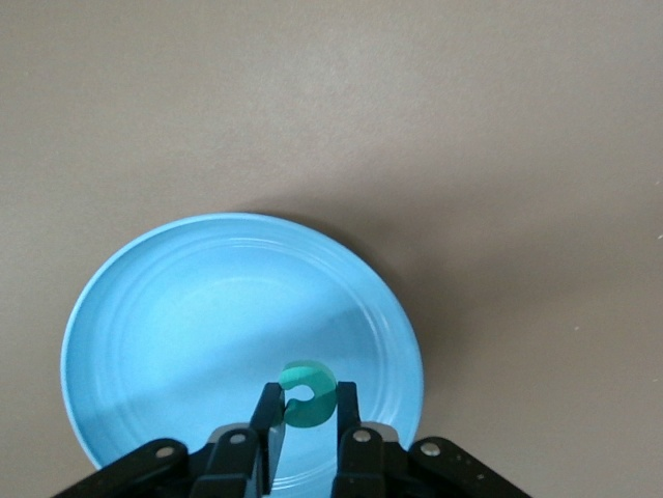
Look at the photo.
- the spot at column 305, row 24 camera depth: 204 millimetres
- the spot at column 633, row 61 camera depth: 207 millimetres
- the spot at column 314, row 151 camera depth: 217 millimetres
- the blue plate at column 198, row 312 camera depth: 231 millimetres
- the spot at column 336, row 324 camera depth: 229 millimetres
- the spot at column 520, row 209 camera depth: 223 millimetres
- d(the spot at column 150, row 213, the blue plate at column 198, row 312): 62 millimetres
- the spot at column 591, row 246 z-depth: 228 millimetres
